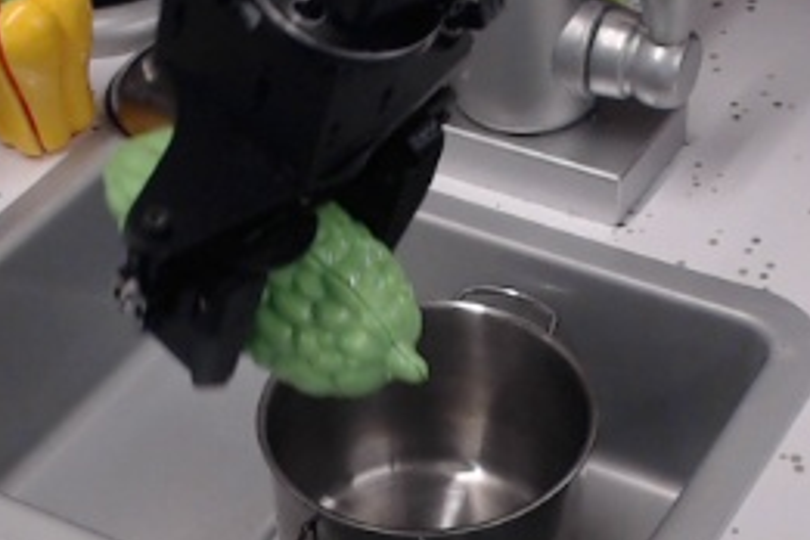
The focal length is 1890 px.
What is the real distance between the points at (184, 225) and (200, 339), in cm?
3.5
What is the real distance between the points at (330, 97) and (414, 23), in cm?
2.2
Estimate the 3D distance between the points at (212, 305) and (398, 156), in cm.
6.3
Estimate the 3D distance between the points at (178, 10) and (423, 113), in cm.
7.0
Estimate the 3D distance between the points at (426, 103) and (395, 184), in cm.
2.0
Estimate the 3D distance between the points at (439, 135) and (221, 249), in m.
0.065
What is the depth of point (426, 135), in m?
0.439
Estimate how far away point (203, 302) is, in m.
0.407
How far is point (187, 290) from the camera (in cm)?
40.9
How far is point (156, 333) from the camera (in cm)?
45.0
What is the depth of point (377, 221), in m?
0.459
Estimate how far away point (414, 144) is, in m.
0.438
